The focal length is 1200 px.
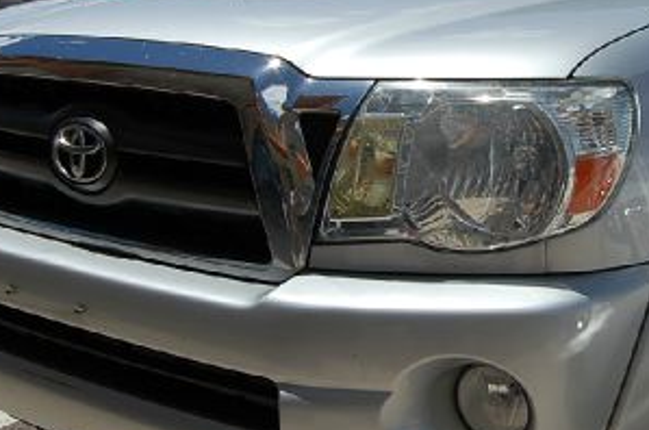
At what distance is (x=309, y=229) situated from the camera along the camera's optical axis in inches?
80.3

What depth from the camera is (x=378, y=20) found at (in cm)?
226

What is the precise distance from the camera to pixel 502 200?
1940 mm

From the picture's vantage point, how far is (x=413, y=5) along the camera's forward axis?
7.91 ft

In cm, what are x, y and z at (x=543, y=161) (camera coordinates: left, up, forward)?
(-36, 9, 194)

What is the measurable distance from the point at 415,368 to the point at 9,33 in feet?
3.95

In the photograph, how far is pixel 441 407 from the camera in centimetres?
200

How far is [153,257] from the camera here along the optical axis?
2.24m

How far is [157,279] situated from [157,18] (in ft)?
1.84

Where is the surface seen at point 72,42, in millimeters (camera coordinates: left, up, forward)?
(489, 338, 2396)

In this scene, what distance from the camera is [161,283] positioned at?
216 cm

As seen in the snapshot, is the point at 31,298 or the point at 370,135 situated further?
the point at 31,298

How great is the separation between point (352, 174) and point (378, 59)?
208mm

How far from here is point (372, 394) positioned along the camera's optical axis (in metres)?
1.96

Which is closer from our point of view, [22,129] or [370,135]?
[370,135]

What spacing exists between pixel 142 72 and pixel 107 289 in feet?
1.30

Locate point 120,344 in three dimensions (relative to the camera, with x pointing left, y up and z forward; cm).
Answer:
(38, -24, 233)

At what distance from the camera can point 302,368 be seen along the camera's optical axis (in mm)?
1980

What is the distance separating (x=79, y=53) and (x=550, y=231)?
1001 mm

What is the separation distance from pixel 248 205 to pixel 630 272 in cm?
67
